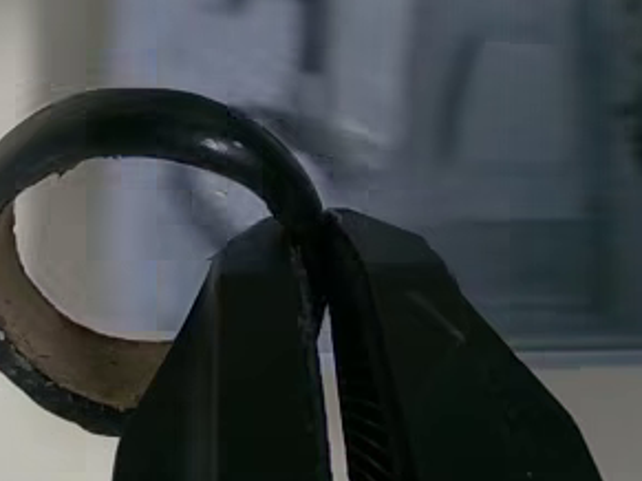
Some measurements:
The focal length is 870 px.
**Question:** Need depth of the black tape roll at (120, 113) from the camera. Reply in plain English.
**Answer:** Its depth is about 8.4 cm.

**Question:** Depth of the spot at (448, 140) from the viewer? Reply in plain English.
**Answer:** The depth is 18.2 cm.

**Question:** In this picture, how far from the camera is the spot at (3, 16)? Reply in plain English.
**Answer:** About 16.9 cm from the camera.

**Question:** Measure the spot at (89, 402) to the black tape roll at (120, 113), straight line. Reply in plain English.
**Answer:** Roughly 3.2 cm.

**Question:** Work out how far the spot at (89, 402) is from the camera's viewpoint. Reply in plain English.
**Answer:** About 9.4 cm.

